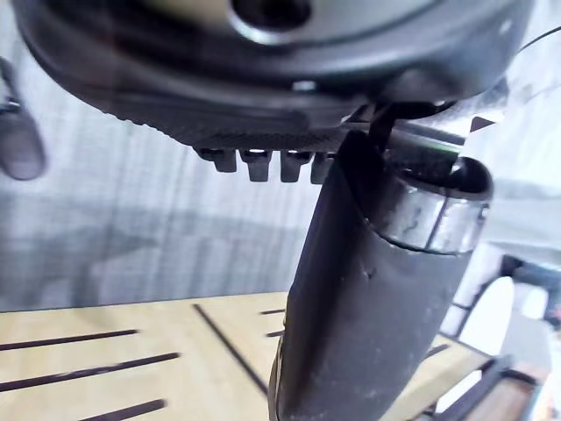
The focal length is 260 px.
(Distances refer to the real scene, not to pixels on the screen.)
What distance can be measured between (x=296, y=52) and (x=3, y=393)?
0.472 meters

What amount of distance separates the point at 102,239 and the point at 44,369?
0.278 meters

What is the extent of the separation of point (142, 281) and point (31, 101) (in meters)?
0.401

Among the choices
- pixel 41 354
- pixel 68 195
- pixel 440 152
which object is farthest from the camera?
pixel 68 195

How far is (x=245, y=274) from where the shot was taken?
795mm

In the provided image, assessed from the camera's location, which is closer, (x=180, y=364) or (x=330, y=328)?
(x=330, y=328)

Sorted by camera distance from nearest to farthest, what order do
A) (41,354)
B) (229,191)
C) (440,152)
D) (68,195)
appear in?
(440,152) → (41,354) → (68,195) → (229,191)

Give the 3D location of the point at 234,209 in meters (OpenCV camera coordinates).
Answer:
(-0.157, -0.043, 0.730)

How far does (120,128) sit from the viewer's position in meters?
0.536

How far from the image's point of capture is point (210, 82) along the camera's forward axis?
4.4 cm

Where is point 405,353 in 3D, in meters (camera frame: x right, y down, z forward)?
(0.026, 0.030, 0.060)

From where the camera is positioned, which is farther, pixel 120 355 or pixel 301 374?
pixel 120 355

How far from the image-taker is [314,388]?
6.6 cm

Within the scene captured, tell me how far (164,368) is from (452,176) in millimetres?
462

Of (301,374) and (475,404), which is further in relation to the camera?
(475,404)

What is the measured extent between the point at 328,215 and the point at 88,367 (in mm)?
462

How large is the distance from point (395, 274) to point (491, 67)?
0.128 ft

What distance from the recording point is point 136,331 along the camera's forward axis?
0.465 metres

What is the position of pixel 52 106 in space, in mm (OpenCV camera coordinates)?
(-427, -211, 468)

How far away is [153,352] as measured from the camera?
1.381 ft

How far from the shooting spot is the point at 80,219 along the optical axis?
1.732 ft

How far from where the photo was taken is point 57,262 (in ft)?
1.702

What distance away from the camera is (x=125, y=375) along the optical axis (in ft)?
1.196
